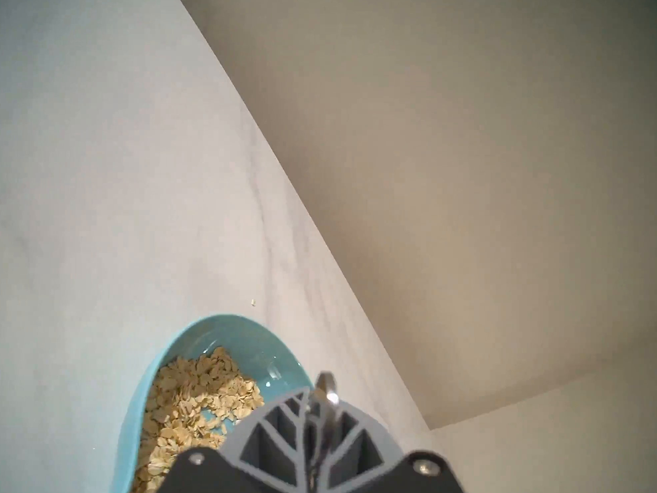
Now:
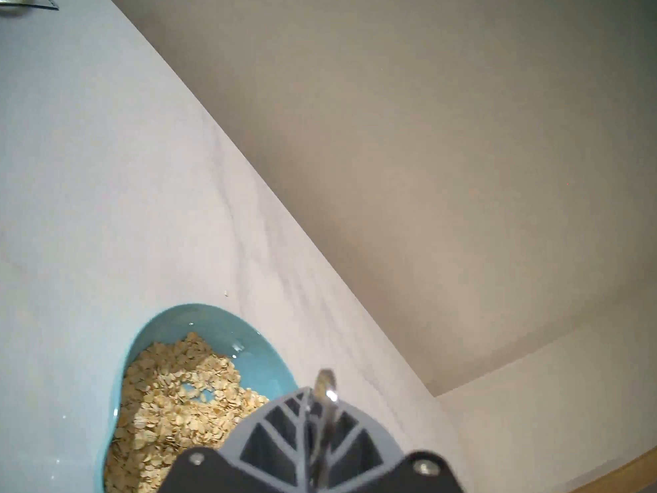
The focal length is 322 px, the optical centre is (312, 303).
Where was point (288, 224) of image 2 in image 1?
[312, 234]
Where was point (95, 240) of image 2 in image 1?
[118, 220]
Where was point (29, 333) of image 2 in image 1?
[20, 329]
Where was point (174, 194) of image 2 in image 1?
[208, 183]
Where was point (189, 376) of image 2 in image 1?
[210, 401]
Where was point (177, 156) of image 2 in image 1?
[214, 142]
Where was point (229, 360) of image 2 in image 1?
[254, 384]
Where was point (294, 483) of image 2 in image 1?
on the gripper
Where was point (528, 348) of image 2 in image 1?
[529, 392]
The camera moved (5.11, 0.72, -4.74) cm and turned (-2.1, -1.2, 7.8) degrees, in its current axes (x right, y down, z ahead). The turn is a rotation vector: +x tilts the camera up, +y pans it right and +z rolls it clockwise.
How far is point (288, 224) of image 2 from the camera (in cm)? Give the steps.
Match in image 1: (312, 234)
Lens distortion: small
Corrected for the turn = (312, 234) rotated by (2.1, 1.2, -7.8) degrees = (309, 222)
Disparity in x = 309 - 288 = 21 px
Pixels from centre = 309 - 312 = -3 px
Depth = (focal length * move right - pixels from centre * move ahead) / disparity = (322 * 5.11 - (-3) * (-4.74)) / 21 = (1645.42 - 14.22) / 21 = 1631.2 / 21 = 77.7 cm
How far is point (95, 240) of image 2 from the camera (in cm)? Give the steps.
Match in image 1: (118, 220)
Lens distortion: too large to triangulate
Depth ≈ 27.8 cm
